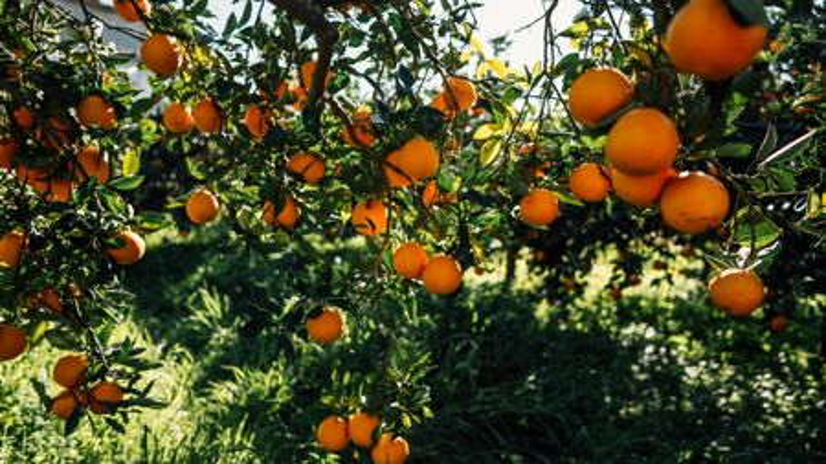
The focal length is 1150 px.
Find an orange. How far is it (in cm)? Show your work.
Pixel: (643, 142)
Edge pixels: (606, 154), (676, 129)
Apparent size = √((676 − 606)² + (154 − 129)²) = 74 px
Real size ≈ 7.5 cm
Distance = focal length × real size ÷ apparent size = 1150 × 7.5 ÷ 74 = 116.6 cm
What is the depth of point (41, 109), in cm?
179.1
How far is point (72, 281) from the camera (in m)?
1.894
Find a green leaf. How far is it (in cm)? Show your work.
Pixel: (790, 149)
Edge pixels: (759, 167), (815, 132)
Apparent size = √((815 − 759)² + (167 − 132)²) = 66 px
Real size ≈ 8.3 cm
Distance = focal length × real size ÷ apparent size = 1150 × 8.3 ÷ 66 = 144.6 cm
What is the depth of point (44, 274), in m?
1.869
